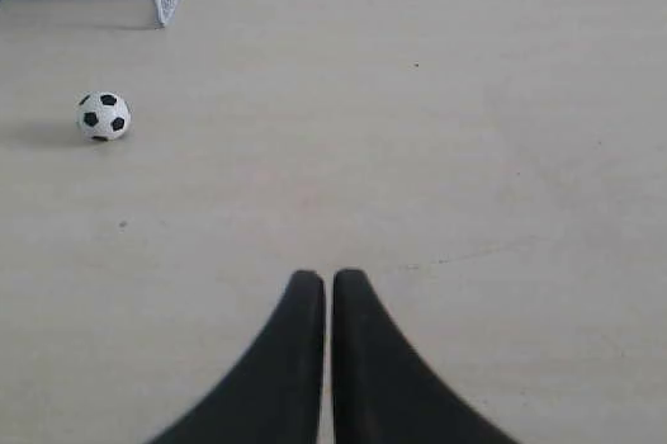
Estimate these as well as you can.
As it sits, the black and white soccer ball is 3.5cm tall.
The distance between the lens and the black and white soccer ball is 42.9cm.
